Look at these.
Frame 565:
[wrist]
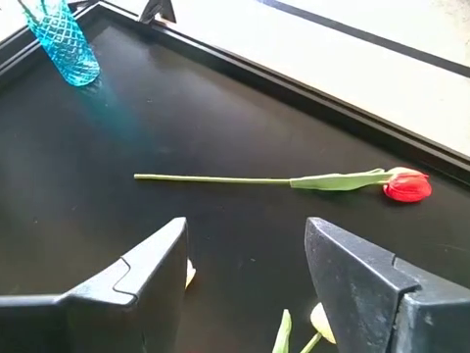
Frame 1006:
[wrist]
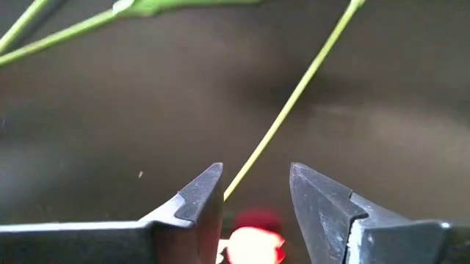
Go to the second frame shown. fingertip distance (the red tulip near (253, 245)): 119 mm
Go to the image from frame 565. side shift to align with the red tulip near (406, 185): right by 182 mm
